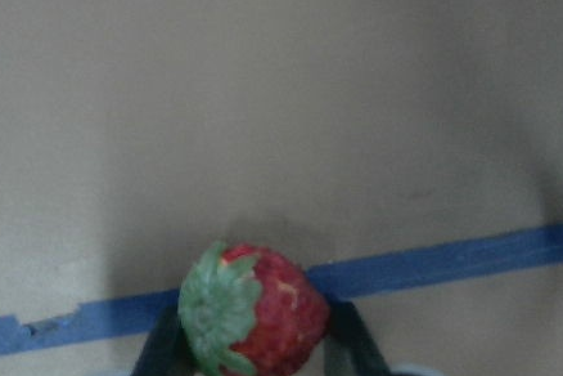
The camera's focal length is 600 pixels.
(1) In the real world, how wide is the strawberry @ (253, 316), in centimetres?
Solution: 3.2
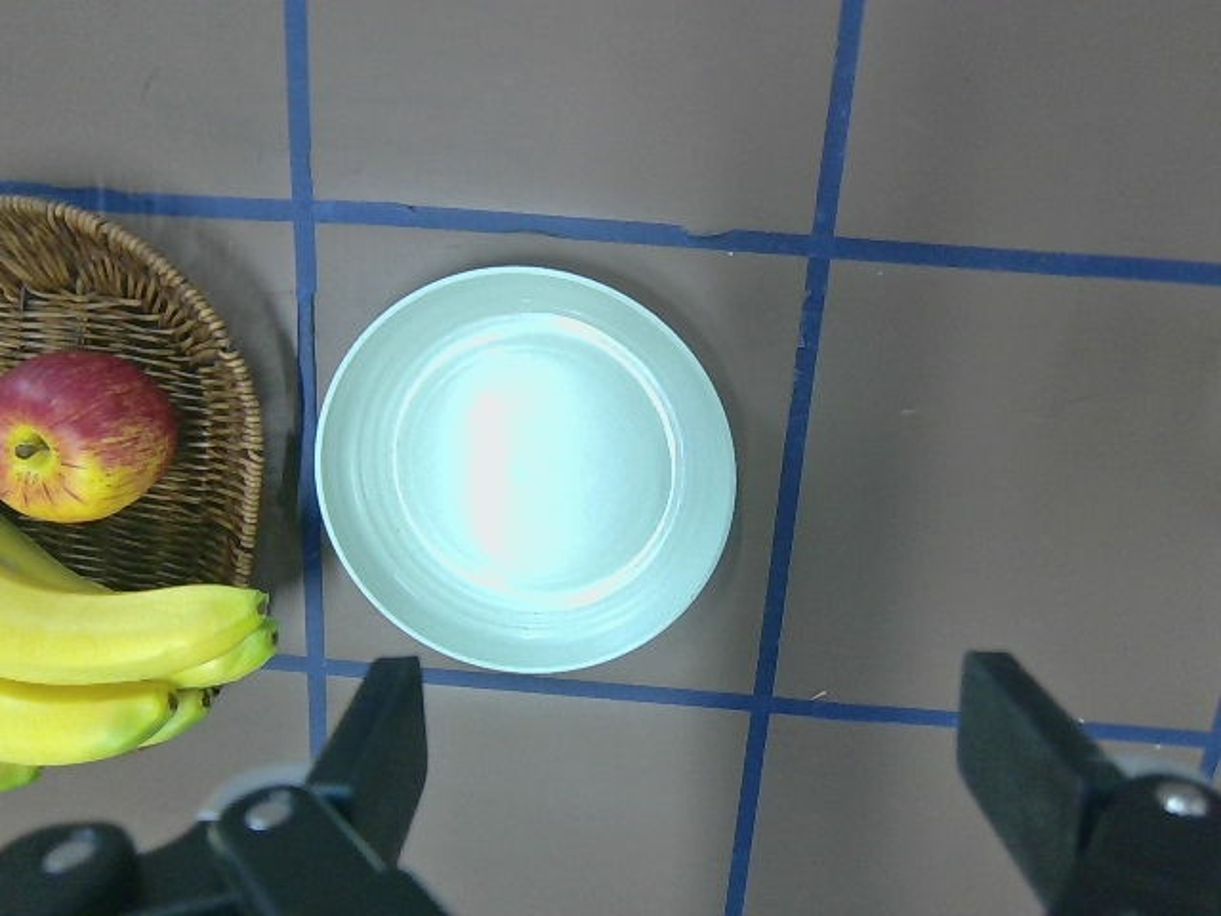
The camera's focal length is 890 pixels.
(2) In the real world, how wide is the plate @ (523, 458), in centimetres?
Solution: 19.8
